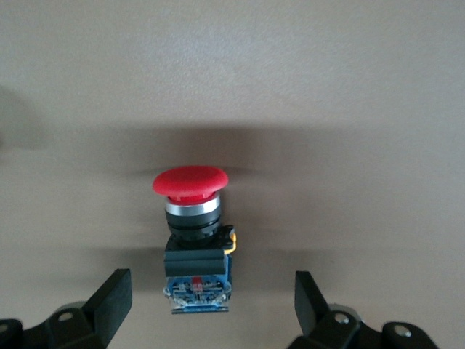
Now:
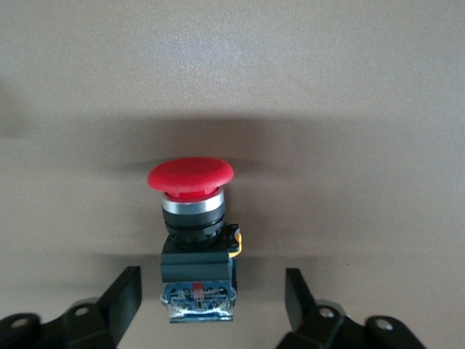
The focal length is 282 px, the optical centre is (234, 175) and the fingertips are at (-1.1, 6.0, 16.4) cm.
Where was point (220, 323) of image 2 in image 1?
[217, 314]
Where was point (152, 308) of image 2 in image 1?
[156, 300]
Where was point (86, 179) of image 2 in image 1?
[97, 186]
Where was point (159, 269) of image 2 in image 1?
[162, 265]
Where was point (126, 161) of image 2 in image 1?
[133, 169]
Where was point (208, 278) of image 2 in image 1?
[206, 273]
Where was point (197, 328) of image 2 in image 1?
[197, 318]
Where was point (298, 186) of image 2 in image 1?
[287, 191]
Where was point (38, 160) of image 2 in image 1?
[54, 168]
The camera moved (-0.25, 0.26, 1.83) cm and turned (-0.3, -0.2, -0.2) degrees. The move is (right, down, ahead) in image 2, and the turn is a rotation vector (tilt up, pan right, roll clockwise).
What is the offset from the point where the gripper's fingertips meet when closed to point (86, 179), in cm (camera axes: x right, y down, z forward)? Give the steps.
Match in image 1: (97, 186)
Lens distortion: small
With the camera's turn undone = (97, 186) rotated by (0.3, 0.2, 0.2) degrees = (98, 184)
Parallax in x = 98 - 86 = 12 px
Pixels from centre = 98 - 234 = -136 px
Depth = (focal length * move right - pixels from centre * move ahead) / parallax = (282 * (-0.25) - (-136) * 1.83) / 12 = (-70.5 - (-248.88)) / 12 = 178.38 / 12 = 14.9 cm
Right of the camera = (x - centre x) * depth / focal length = (86 - 234) * 14.9 / 282 = -7.8 cm
Down from the camera = (y - centre y) * depth / focal length = (179 - 175) * 14.9 / 282 = 0.2 cm
From the fingertips = (right, down, depth) - fingertips = (-7.8, 0.2, 14.9) - (-1.1, 6.0, 16.4) = (-6.7, -5.8, -1.5) cm
Would the fingertips close on that exact spot? no
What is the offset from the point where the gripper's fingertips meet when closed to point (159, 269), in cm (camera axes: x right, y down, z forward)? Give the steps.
Match in image 1: (162, 265)
Lens distortion: small
With the camera's turn undone = (162, 265) rotated by (0.3, 0.2, 0.2) degrees = (163, 263)
Parallax in y = 263 - 269 = -6 px, too small to triangulate
Estimated depth: about 16.3 cm
Right of the camera = (x - centre x) * depth / focal length = (159 - 234) * 16.3 / 282 = -4.3 cm
Down from the camera = (y - centre y) * depth / focal length = (269 - 175) * 16.3 / 282 = 5.4 cm
From the fingertips = (right, down, depth) - fingertips = (-4.3, 5.4, 16.3) - (-1.1, 6.0, 16.4) = (-3.2, -0.6, -0.1) cm
Would the fingertips close on that exact spot? maybe
